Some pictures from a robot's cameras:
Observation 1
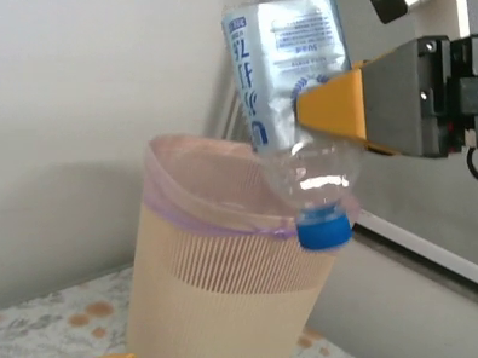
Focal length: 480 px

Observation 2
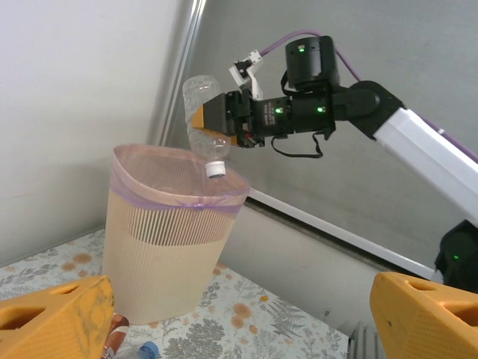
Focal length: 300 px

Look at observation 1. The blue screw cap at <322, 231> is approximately 32 mm in width.
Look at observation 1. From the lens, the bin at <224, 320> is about 544 mm away.
